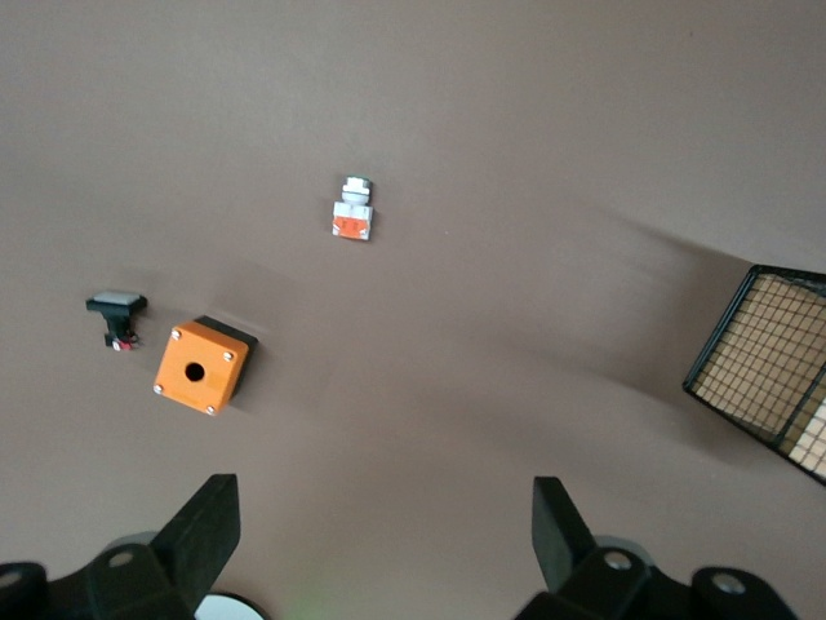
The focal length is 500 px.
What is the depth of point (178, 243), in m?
0.55
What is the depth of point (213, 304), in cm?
56.7
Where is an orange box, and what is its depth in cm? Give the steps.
Pixel: (208, 354)
Edge pixels: (186, 404), (220, 321)
Apparent size = sqrt((220 - 186)**2 + (404 - 321)**2) = 90 px
Physical size ~ 9.8 cm
Depth = focal length * physical size / apparent size = 500 * 9.8 / 90 = 54.4 cm
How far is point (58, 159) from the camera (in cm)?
53.9
